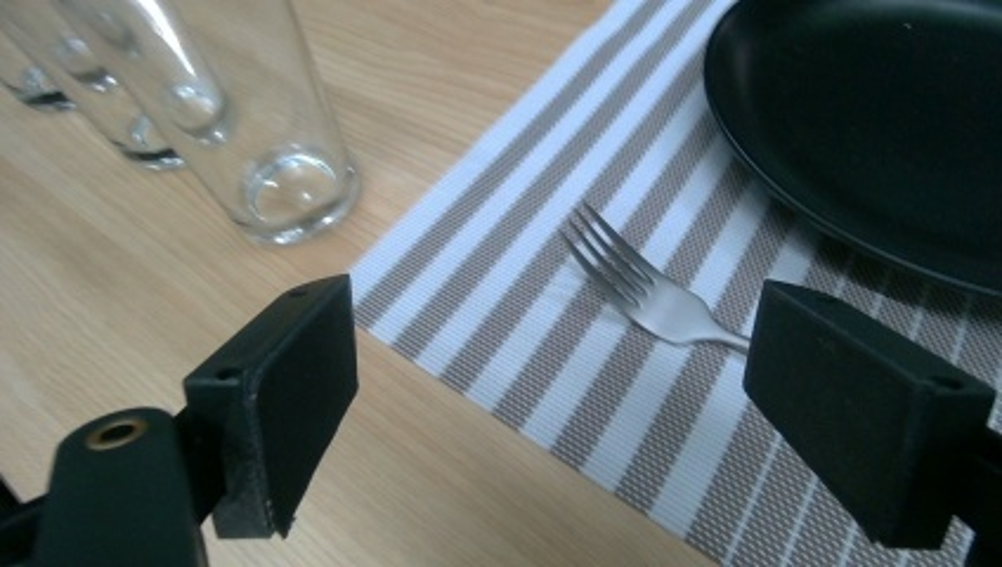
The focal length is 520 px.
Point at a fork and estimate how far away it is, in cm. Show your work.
Position in the image: (653, 301)
Edges: (570, 230), (705, 341)
Apparent span = √((705 - 570)² + (341 - 230)²) = 175 px
Actual span ≈ 6.7 cm
Distance = focal length · actual span / apparent span = 520 · 6.7 / 175 = 19.9 cm
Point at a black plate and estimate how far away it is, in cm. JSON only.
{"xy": [854, 83], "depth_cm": 24.1}
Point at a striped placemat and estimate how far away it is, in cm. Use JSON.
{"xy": [473, 296], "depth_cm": 19.7}
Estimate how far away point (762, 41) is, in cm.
25.1
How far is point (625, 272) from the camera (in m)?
0.194
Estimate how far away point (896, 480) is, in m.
0.066
